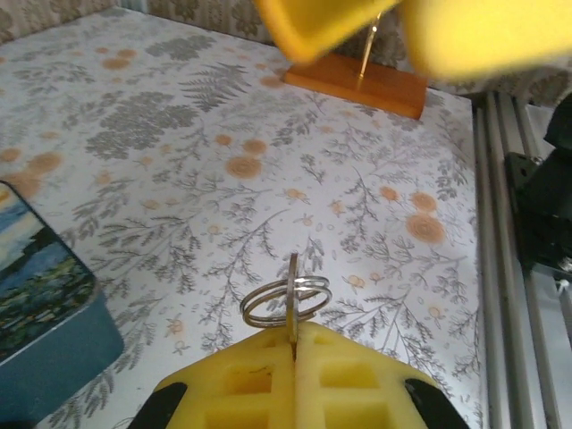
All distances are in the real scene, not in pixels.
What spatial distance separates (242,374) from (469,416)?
0.749 ft

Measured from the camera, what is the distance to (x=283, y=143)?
426 millimetres

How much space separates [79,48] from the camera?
0.546m

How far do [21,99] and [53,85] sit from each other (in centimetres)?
4.7

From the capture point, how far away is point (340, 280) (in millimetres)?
295

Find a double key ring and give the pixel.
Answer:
[286, 300]

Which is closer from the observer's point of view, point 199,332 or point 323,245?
point 199,332

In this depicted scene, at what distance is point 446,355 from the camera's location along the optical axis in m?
0.259

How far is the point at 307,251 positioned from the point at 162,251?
0.413ft

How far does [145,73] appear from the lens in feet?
1.678

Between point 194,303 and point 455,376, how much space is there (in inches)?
7.83

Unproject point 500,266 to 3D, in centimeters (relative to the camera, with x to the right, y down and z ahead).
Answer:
(19.9, 4.9, 32.6)

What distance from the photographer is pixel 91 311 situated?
0.596 ft

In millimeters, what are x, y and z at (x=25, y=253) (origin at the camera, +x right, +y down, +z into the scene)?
(-147, 21, 192)

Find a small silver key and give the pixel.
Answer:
(292,284)

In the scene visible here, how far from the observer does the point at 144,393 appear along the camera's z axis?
0.716 feet

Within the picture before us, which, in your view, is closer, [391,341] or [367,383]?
[367,383]

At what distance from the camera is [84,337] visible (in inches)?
7.43
